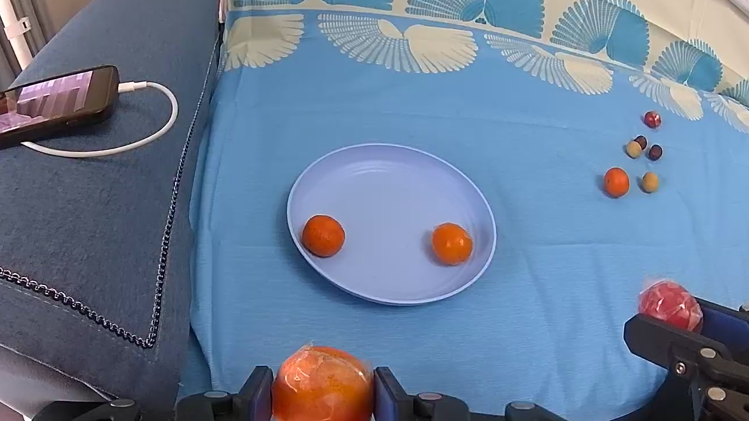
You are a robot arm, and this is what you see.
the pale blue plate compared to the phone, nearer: The phone.
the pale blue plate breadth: 20.3 centimeters.
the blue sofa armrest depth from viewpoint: 22.4 centimeters.
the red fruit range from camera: 14.7 centimeters.
